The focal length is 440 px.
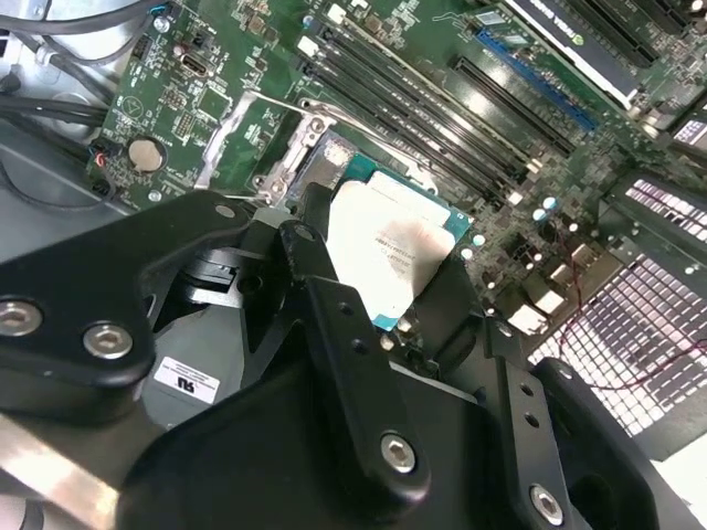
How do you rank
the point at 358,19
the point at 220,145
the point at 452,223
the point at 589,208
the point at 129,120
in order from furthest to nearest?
the point at 589,208
the point at 129,120
the point at 358,19
the point at 220,145
the point at 452,223

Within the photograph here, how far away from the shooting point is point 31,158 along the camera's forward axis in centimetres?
26.8

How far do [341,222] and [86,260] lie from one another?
8.0 cm

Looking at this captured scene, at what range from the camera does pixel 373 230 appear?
0.141 meters

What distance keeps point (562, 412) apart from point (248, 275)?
0.082 meters

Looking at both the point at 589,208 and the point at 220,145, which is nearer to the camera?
the point at 220,145

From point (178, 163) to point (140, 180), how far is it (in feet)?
0.094

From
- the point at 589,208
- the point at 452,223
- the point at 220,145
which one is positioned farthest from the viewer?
the point at 589,208

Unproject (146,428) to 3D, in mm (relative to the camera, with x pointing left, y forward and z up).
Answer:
(29, 62, -24)

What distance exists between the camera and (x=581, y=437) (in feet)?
0.320

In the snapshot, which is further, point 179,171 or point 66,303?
point 179,171

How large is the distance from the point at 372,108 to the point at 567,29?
0.361ft

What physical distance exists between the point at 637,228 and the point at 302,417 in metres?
0.275

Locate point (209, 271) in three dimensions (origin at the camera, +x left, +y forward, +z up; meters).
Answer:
(0.034, 0.103, -0.002)

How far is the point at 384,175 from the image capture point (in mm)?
135

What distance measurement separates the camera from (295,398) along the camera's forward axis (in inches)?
2.84

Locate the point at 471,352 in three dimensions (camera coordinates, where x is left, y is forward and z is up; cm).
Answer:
(-3.1, 11.5, -2.4)

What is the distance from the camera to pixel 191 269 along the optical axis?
10.1 cm

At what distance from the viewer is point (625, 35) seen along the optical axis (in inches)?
9.24

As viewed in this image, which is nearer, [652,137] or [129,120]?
[652,137]

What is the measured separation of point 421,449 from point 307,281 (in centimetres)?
4.0

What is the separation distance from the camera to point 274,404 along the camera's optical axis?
0.069 m

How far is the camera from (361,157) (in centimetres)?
13.3
